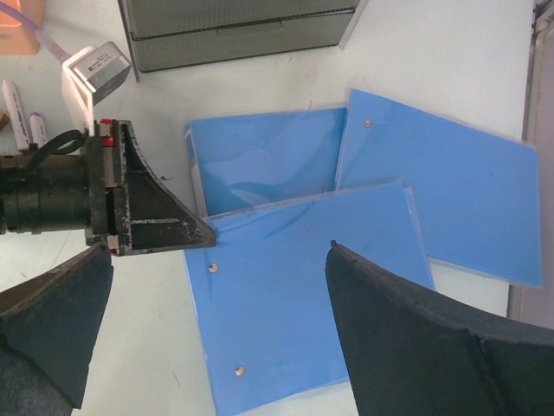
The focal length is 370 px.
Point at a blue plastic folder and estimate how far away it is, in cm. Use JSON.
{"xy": [260, 292], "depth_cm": 32.1}
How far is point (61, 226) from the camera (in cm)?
26.4
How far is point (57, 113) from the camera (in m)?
0.398
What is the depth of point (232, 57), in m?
0.423
